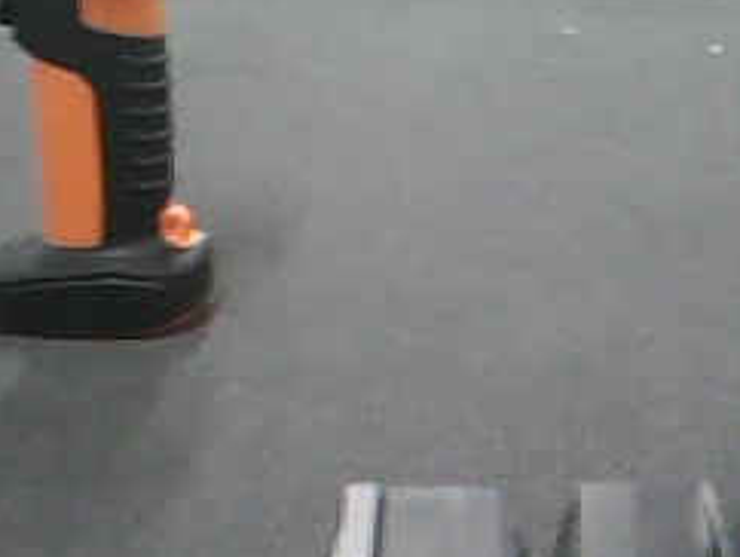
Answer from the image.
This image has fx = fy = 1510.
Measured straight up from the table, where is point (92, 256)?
~2.7 centimeters.
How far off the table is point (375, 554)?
~16.3 centimeters.
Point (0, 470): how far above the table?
~0.0 centimeters.
